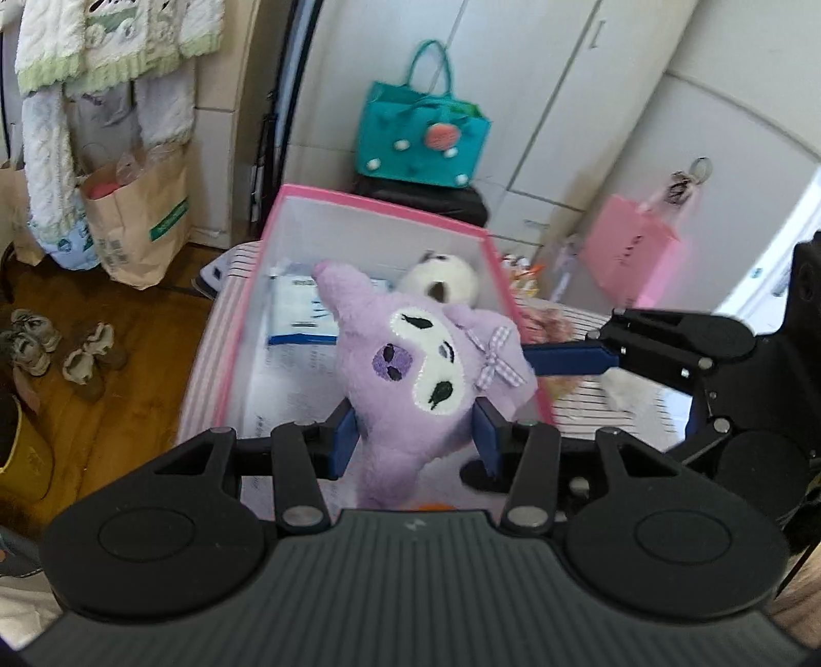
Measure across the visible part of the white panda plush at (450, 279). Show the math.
Physical span ≈ 6.5 cm
Endpoints: (410, 269), (477, 287)
Span in pixels = √((477 - 410)² + (287 - 269)²) = 69 px
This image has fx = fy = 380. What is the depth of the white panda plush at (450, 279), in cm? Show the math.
Distance = focal length × physical span / span in pixels = 380 × 6.5 / 69 = 35.8 cm
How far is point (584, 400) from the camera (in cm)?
41.5
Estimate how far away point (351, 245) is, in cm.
36.5
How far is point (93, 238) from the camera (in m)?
0.726
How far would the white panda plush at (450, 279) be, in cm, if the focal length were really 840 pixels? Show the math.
Distance = focal length × physical span / span in pixels = 840 × 6.5 / 69 = 79.1 cm
